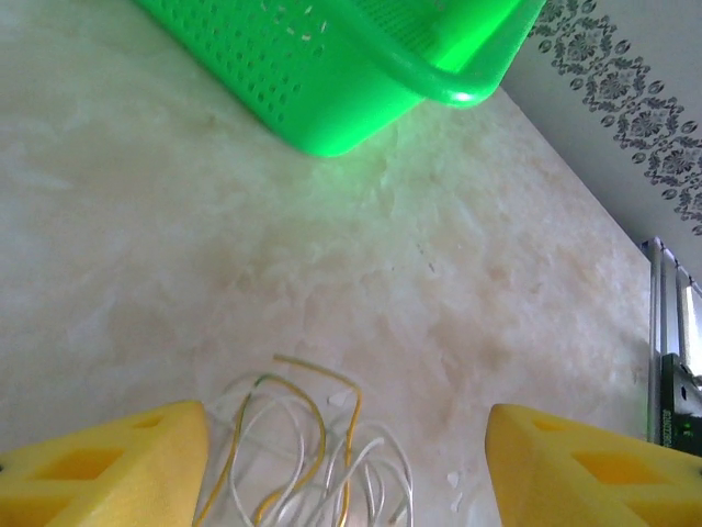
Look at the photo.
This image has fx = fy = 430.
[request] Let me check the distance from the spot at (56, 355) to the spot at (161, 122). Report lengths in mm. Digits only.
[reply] 119
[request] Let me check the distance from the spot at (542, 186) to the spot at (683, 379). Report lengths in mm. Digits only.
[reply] 216
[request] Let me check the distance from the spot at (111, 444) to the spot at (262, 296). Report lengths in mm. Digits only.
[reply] 124
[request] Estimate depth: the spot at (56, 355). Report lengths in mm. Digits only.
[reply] 142
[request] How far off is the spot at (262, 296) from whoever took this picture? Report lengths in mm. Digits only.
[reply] 195
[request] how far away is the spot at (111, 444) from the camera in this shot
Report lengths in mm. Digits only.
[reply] 72
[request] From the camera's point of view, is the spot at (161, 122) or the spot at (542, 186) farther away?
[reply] spot at (542, 186)
